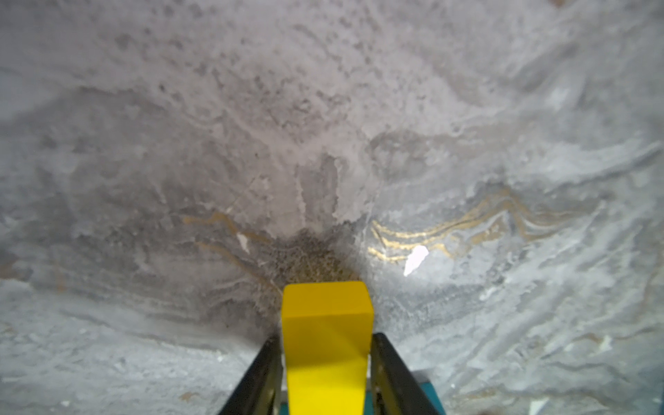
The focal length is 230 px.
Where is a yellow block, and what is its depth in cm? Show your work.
Pixel: (326, 310)
Endpoints: (284, 348), (369, 348)
Span in the image = 369 - 284 = 85 px
Real span ≈ 2.8 cm
Distance from the camera = focal length × real span / span in the image = 230 × 2.8 / 85 = 7.6 cm
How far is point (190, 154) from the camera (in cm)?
6.6
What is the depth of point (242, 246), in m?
0.078
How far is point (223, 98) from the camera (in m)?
0.061
